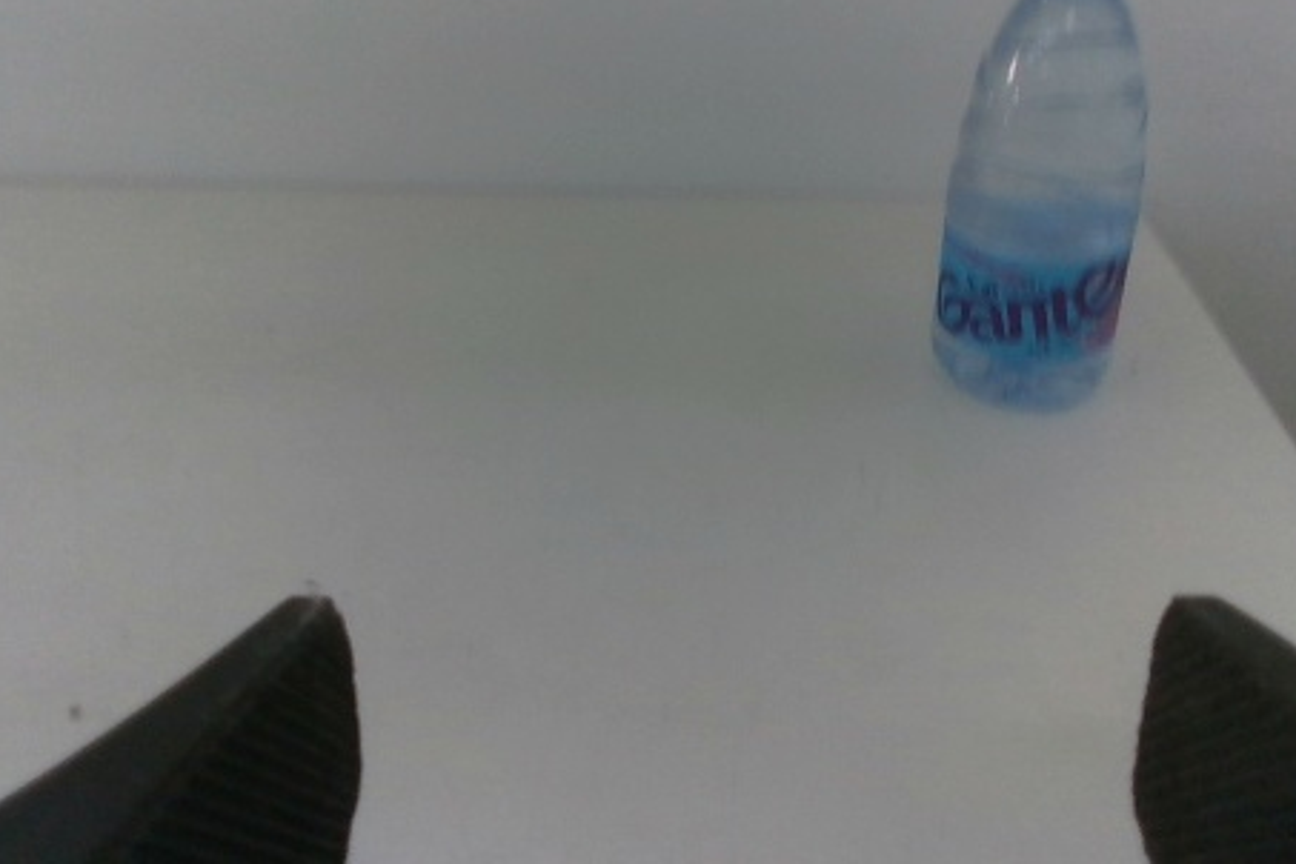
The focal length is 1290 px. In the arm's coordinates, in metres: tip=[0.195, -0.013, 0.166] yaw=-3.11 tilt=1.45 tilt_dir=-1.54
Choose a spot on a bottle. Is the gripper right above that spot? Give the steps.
Bottle: at (1045, 178)
Spot straight below the gripper: below the image
Error right in the image ≈ 0.116 m
Error up in the image ≈ 0.321 m
Image right, in the arm's axes = (cos(yaw), sin(yaw)) = (cos(-3.11), sin(-3.11)) = (-1.000, -0.032)
Image up, in the arm's axes = (-sin(yaw), cos(yaw)) = (0.032, -1.000)
Move = error right · image right + error up · image up = 0.116 · (-1.000, -0.032) + 0.321 · (0.032, -1.000) = (-0.106, -0.325) m
New position = tip + move = (0.195, -0.013) + (-0.106, -0.325) = (0.089, -0.338) m
Length of the move = √((-0.106)² + (-0.325)²) = 0.342 m
Lined up (within 0.02 m)? 0.342 ≥ 0.02, so no
